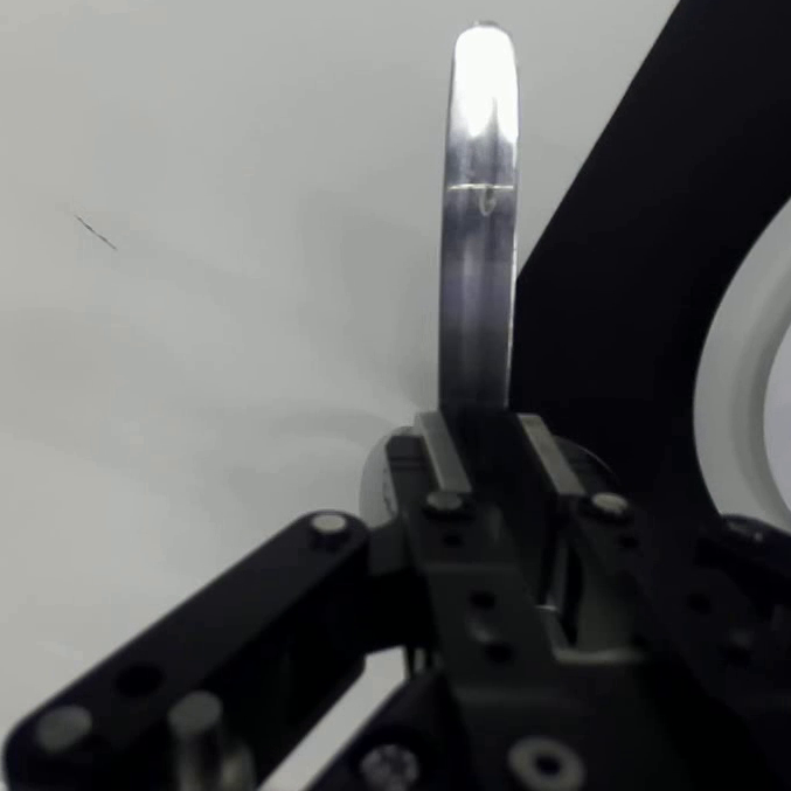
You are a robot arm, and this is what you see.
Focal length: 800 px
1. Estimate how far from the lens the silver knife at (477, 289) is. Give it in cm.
16.5 cm from the camera.
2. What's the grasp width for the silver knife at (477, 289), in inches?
Looks like 0.6 in.
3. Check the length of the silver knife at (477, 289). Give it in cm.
It measures roughly 7.7 cm.
